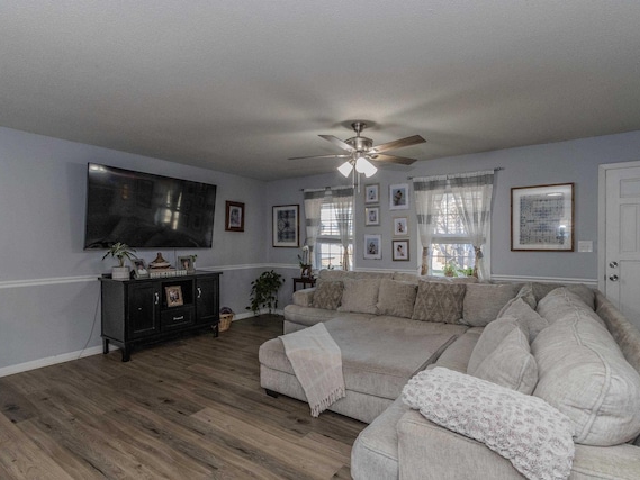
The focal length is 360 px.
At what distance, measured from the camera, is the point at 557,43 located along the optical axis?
77.7 inches

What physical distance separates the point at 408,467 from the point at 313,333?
1929mm

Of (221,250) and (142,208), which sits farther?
(221,250)

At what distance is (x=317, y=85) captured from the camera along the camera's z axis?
8.43 ft

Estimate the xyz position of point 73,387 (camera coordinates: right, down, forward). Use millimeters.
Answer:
(-2240, 1342, 3326)

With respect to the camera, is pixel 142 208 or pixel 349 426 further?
pixel 142 208

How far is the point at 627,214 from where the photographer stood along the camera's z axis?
361 cm

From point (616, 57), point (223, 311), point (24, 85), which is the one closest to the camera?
point (616, 57)

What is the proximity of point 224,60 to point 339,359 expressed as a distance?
219 centimetres

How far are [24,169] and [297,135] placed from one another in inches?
113

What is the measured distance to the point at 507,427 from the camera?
1.09 m

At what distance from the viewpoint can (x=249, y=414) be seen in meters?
2.77

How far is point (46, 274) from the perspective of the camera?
13.1ft

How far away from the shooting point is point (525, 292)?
323 centimetres

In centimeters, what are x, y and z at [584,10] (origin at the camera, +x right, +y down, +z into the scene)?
(129, -112, 170)

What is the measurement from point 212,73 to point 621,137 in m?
4.05

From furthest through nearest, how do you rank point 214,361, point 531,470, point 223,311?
point 223,311 > point 214,361 > point 531,470

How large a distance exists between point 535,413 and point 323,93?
7.85 feet

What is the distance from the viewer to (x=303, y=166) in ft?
17.3

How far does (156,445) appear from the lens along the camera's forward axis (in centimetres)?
238

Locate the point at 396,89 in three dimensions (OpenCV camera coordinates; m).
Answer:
(0.57, -1.11, 2.61)

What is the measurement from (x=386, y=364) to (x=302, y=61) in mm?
2111

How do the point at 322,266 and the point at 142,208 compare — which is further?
the point at 322,266
